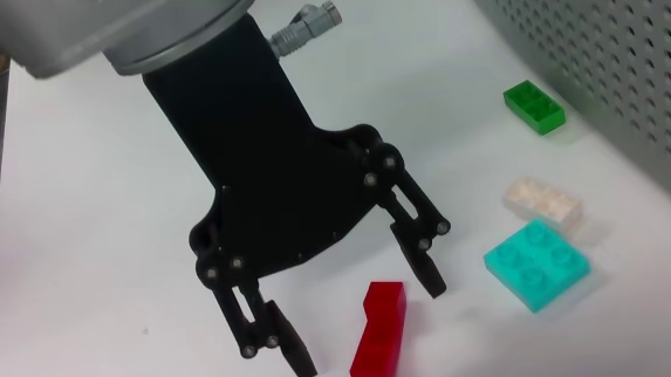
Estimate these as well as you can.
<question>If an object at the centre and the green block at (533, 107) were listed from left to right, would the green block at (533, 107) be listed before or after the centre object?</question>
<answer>after</answer>
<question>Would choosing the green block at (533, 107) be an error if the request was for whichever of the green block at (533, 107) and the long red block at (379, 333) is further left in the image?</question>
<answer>yes</answer>
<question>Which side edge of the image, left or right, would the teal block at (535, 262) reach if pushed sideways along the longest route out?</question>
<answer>left</answer>
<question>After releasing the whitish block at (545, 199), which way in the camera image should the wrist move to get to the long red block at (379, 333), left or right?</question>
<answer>left</answer>
